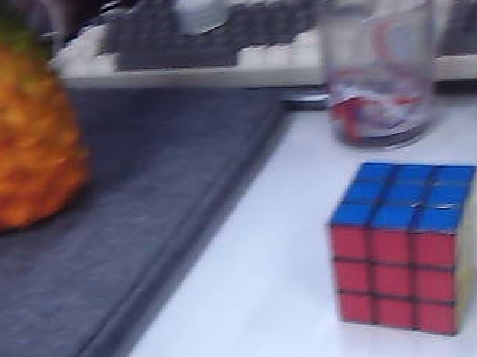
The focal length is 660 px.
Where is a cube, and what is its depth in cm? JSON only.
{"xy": [404, 220], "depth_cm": 27.8}
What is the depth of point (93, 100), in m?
0.548
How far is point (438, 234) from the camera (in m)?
0.269
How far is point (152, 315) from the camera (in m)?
0.343
